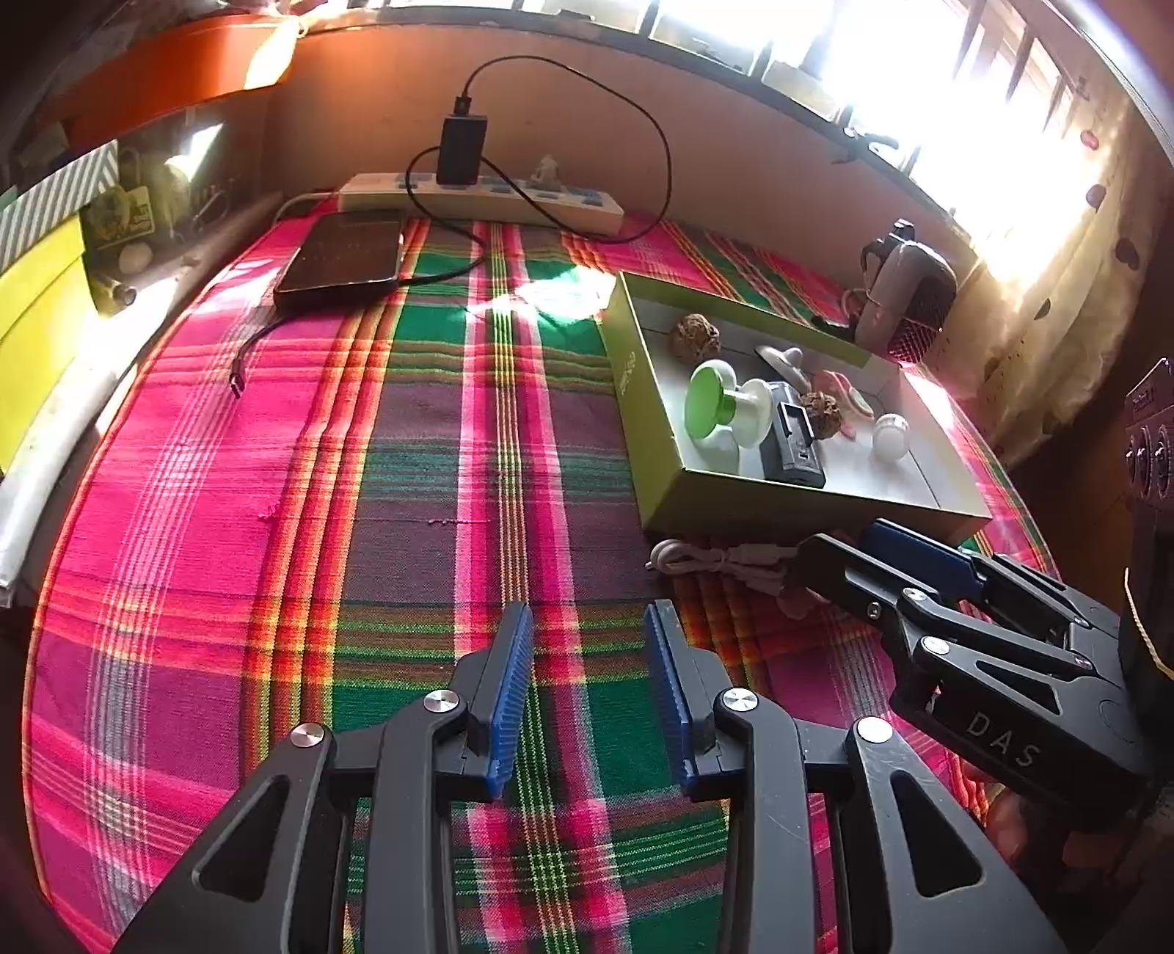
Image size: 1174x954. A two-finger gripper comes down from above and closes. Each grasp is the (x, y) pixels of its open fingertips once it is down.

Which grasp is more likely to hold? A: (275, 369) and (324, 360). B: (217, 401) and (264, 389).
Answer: B

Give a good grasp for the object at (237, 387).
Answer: [[213, 398], [269, 379]]

